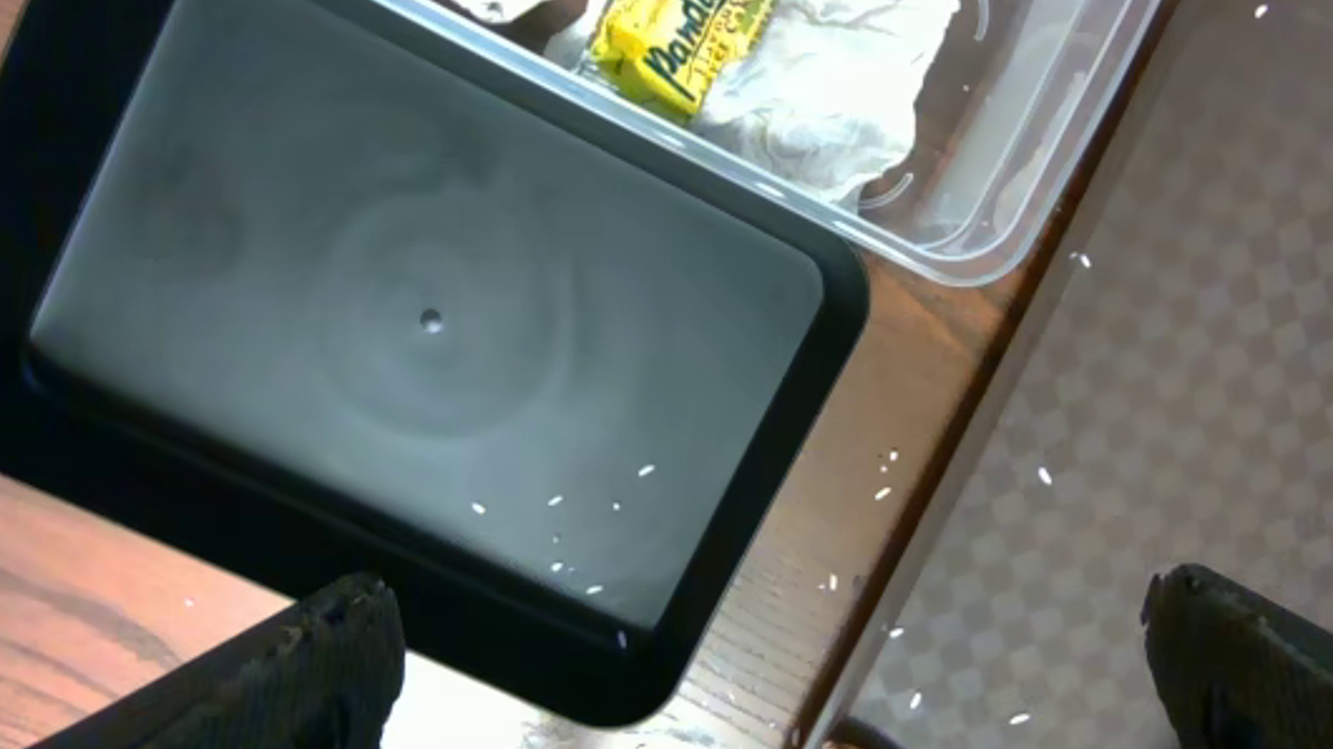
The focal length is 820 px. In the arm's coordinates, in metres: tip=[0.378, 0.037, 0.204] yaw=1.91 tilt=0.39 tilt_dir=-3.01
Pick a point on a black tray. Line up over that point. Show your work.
Black tray: pixel (116, 410)
Where the gripper would land: (716, 373)
Gap right in the image ≈ -0.218 m
Gap up in the image ≈ -0.014 m
Image right, in the arm's axes = (cos(yaw), sin(yaw)) = (cos(1.91), sin(1.91)) = (-0.333, 0.943)
Image up, in the arm's axes = (-sin(yaw), cos(yaw)) = (-0.943, -0.333)
Move = gap right · image right + gap up · image up = -0.218 · (-0.333, 0.943) + (-0.014) · (-0.943, -0.333) = (0.086, -0.201) m
New position = tip + move = (0.378, 0.037) + (0.086, -0.201) = (0.464, -0.164) m
Distance to move = √(0.086² + (-0.201)²) = 0.219 m
Lined up before the move (within 0.02 m)? 0.219 ≥ 0.02, so no
